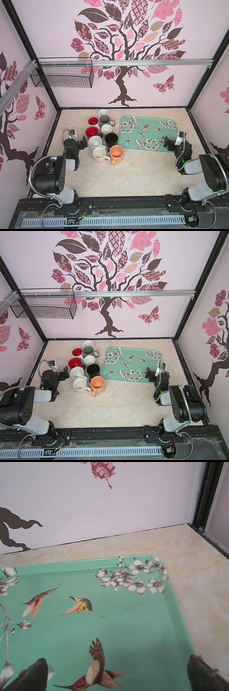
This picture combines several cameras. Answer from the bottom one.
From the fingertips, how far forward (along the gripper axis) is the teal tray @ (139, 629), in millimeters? 93
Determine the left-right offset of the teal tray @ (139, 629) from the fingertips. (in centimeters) 3.0 to the right
